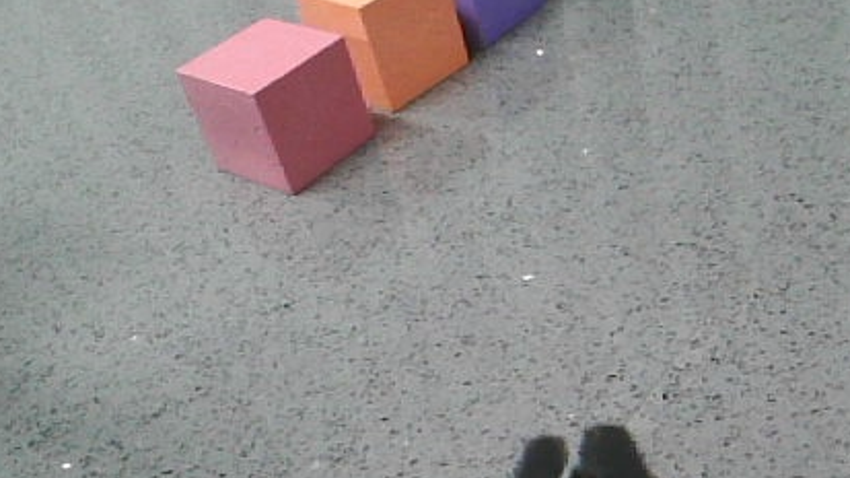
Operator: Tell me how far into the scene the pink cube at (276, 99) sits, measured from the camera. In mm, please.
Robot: 476mm
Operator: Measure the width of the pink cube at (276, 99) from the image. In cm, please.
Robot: 8.2cm
